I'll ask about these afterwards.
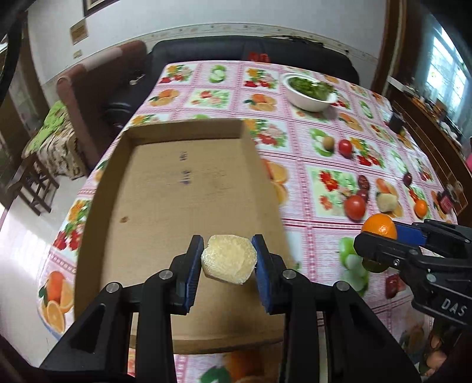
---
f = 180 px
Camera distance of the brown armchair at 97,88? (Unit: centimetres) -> Approx. 87.1cm.
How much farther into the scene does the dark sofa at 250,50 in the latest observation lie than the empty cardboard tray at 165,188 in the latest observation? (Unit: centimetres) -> Approx. 85.0cm.
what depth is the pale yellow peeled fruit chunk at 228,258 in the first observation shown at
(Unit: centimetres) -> Approx. 9.8cm.
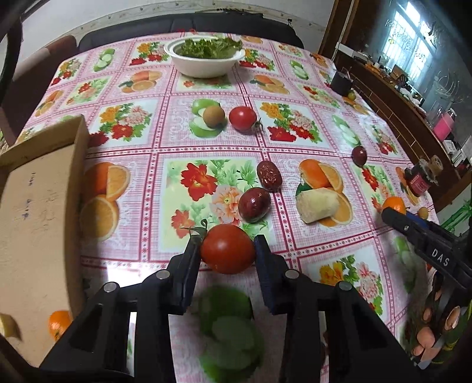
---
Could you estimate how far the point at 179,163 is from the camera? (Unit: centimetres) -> Approx. 17.9cm.
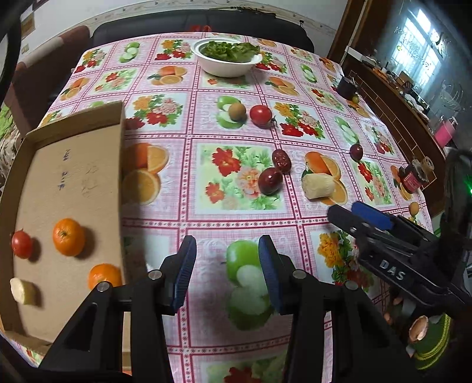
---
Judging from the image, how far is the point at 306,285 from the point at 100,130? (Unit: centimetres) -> Approx. 29.6cm.
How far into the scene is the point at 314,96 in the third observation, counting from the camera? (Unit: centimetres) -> Approx. 34.4cm.
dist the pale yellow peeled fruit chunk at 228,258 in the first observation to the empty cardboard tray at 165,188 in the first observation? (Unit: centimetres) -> Approx. 16.2cm.
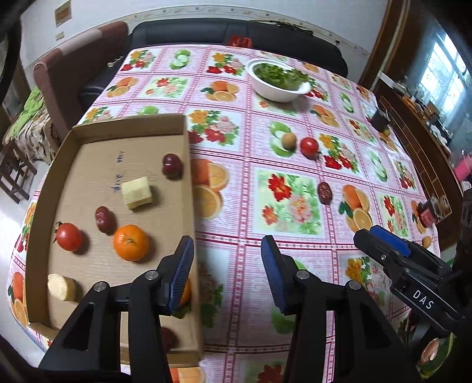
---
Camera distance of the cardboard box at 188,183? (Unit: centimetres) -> Approx. 18.2cm.
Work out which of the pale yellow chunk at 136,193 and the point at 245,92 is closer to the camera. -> The pale yellow chunk at 136,193.
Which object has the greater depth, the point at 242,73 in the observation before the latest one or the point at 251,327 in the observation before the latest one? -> The point at 242,73 in the observation before the latest one.
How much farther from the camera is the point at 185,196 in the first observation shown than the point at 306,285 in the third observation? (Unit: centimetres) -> 15.8cm.
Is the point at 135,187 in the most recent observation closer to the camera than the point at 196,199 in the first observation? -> Yep.
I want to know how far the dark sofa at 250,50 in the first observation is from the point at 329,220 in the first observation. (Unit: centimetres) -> Approx. 143.9cm.
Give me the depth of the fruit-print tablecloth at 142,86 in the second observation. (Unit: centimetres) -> Approx. 25.2cm.
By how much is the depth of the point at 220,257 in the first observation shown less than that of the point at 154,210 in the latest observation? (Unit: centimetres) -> 9.8cm.
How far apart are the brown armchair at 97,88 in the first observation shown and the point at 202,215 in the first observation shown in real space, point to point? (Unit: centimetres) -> Approx. 133.7cm.
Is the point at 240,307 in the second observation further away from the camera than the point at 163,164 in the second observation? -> Nope.
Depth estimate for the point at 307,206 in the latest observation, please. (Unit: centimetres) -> Approx. 22.8cm.
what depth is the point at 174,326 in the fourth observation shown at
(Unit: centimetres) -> Approx. 13.4cm.
